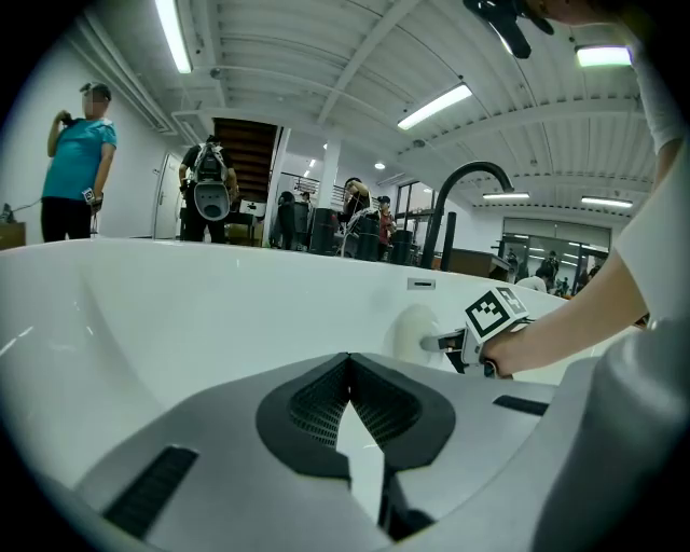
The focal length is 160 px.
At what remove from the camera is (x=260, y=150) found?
2593mm

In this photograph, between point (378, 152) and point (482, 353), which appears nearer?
point (482, 353)

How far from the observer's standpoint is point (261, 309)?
0.810ft

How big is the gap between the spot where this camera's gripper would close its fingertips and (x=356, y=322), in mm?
217

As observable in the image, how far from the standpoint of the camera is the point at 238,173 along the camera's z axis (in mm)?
2932

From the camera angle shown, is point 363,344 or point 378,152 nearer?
point 363,344

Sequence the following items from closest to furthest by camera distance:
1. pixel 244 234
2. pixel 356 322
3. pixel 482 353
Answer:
pixel 482 353, pixel 356 322, pixel 244 234

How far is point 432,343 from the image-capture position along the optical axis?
288mm

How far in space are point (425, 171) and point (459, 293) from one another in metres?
4.188

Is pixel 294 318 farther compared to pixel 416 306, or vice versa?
pixel 416 306

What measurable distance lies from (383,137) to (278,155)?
198.4 cm

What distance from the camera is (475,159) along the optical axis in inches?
92.84

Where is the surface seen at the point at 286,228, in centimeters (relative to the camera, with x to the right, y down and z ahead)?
(-71.3, -55.0, 177.9)

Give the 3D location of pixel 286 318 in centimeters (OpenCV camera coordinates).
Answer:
(-10.6, 7.4, 26.6)

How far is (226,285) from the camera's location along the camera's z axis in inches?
8.60

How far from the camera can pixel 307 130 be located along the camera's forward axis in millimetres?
2292

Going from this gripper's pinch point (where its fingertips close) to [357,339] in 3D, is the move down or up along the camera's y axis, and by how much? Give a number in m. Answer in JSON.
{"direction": "down", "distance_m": 0.079}

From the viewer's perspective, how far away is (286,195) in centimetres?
171.3

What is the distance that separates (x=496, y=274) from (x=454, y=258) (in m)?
0.737

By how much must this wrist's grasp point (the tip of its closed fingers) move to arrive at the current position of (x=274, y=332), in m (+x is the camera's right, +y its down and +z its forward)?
(-0.135, 0.045, 0.149)

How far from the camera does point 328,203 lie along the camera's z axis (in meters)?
2.664

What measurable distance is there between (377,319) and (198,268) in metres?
0.339

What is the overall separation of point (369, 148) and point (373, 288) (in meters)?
3.534

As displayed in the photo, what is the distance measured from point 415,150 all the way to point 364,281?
3.621 meters

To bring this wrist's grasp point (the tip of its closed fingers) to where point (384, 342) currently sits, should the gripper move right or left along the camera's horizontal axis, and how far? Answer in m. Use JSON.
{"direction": "right", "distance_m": 0.075}

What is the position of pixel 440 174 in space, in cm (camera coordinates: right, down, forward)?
(231.7, -255.6, 340.4)

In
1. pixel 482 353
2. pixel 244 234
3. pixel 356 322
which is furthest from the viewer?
pixel 244 234
